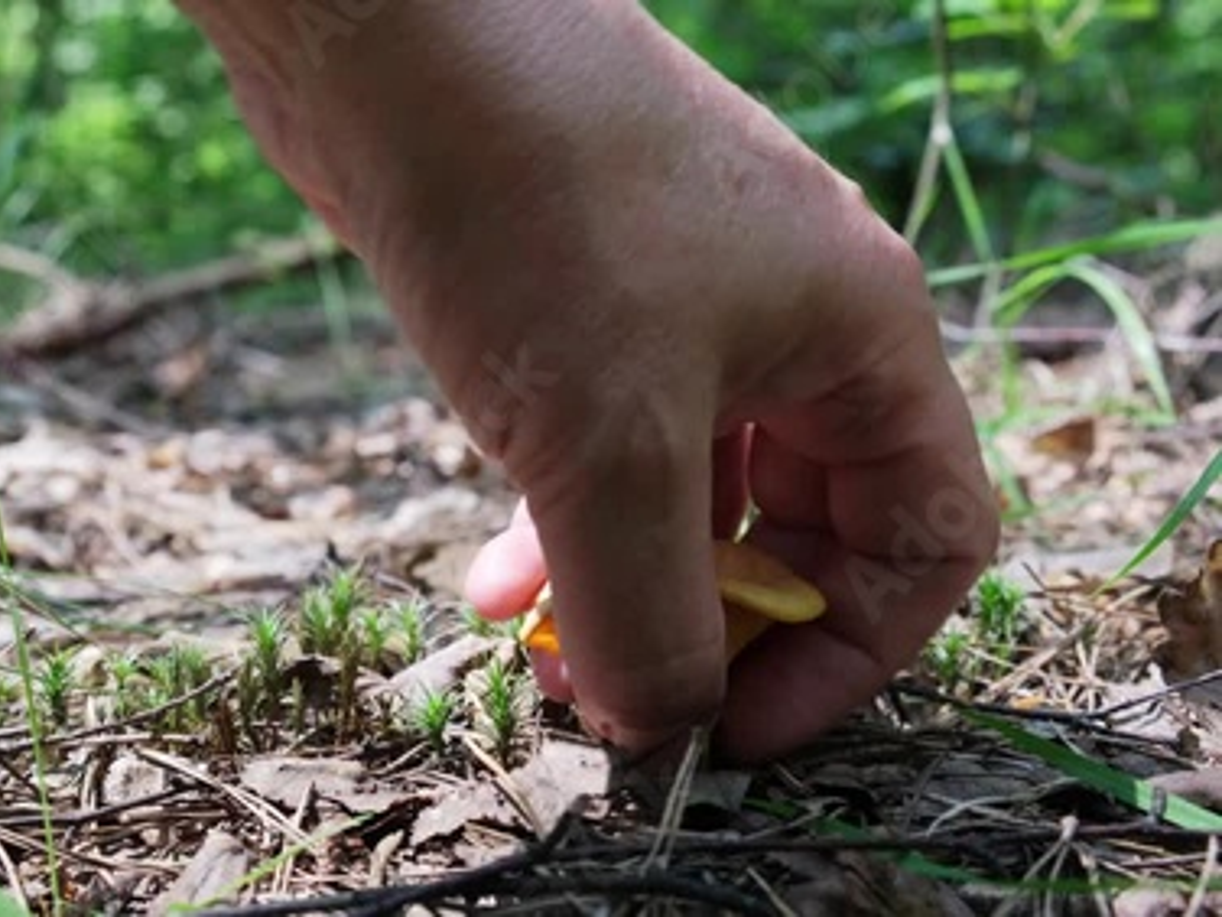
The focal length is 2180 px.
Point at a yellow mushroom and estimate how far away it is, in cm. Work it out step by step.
Pixel: (739, 596)
Edges: (521, 632), (817, 590)
Size in the image = √((817 − 521)² + (632 − 590)²) = 299 px
True size ≈ 4.9 cm
Depth = focal length × true size / size in the image = 2180 × 4.9 / 299 = 35.7 cm
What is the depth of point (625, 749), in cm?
36.5
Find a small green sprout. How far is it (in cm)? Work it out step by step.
Pixel: (498, 707)
Edges: (495, 658), (505, 762)
Size in the image = √((505 − 495)² + (762 − 658)²) = 104 px
True size ≈ 1.8 cm
Depth = focal length × true size / size in the image = 2180 × 1.8 / 104 = 37.7 cm
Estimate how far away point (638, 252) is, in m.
0.32
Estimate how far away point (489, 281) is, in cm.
32.1
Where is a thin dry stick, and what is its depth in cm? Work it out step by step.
Pixel: (677, 801)
Edges: (651, 869), (703, 726)
Size in the image = √((703 − 651)² + (869 − 726)²) = 152 px
True size ≈ 2.4 cm
Depth = focal length × true size / size in the image = 2180 × 2.4 / 152 = 34.4 cm
